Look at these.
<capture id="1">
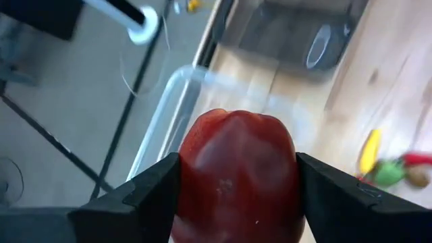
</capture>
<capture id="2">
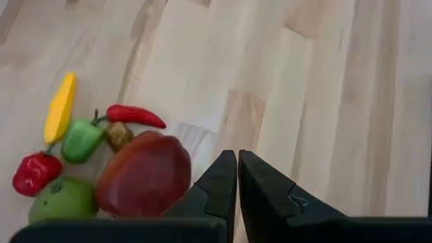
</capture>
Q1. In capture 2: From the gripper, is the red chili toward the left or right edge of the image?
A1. left

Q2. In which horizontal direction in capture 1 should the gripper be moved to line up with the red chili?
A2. right

